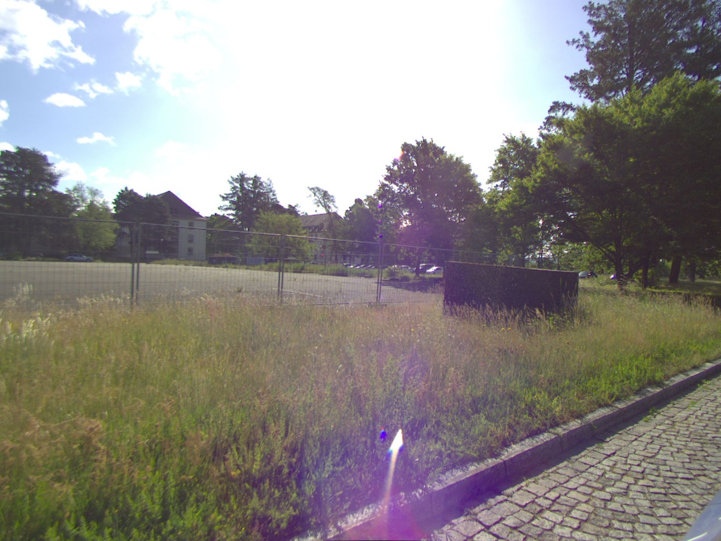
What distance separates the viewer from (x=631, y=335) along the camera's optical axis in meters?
7.33

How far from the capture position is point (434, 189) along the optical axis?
33525 mm

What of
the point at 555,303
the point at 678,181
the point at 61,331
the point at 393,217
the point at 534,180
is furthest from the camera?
the point at 393,217

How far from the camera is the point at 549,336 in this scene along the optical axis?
255 inches

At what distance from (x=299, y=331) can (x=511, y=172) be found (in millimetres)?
26360

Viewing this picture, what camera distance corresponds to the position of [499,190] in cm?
3094

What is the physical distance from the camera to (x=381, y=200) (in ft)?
123

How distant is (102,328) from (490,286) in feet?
20.3

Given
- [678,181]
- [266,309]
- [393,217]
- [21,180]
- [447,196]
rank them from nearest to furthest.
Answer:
1. [266,309]
2. [678,181]
3. [447,196]
4. [393,217]
5. [21,180]

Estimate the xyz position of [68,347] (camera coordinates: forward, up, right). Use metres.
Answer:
(5.04, -0.81, -3.18)

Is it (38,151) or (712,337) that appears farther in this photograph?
(38,151)

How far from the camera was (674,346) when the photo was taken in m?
7.29

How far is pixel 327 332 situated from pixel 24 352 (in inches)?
132

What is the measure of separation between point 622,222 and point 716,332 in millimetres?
14079

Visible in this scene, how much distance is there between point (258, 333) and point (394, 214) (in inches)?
1293

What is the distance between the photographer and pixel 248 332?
20.4 ft

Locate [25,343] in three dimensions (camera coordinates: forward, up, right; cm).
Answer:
(538, -82, -388)

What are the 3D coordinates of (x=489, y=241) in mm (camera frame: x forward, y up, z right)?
(34686, 2189, 10119)

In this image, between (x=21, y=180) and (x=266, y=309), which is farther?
(x=21, y=180)

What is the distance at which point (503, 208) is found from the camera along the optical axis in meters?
26.2

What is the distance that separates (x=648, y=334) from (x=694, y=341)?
0.87m

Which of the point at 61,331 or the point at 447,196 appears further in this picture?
the point at 447,196

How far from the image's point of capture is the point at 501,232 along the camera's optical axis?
31.0m
